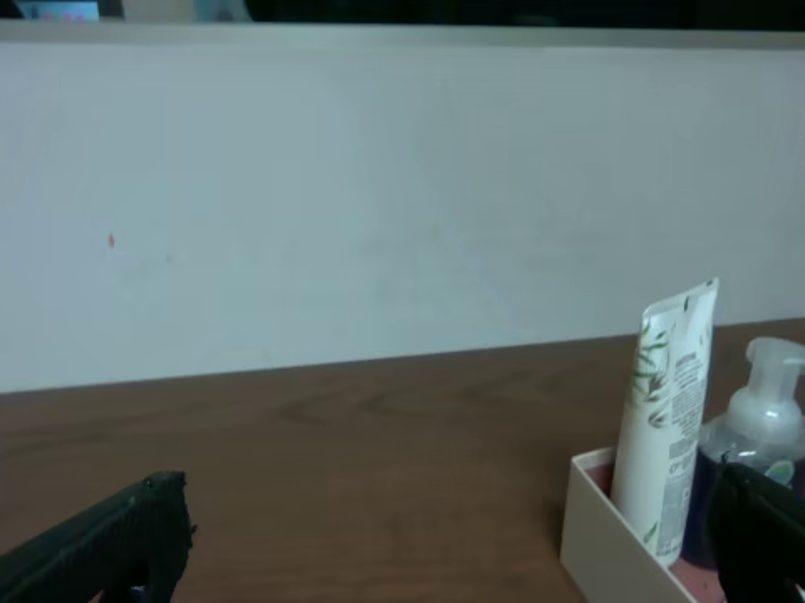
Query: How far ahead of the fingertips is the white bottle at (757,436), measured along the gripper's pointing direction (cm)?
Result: 20.3 centimetres
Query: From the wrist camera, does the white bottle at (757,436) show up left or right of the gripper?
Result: right
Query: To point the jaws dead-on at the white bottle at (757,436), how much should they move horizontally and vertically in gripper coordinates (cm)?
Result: right by 20.4 centimetres, down by 15.7 centimetres
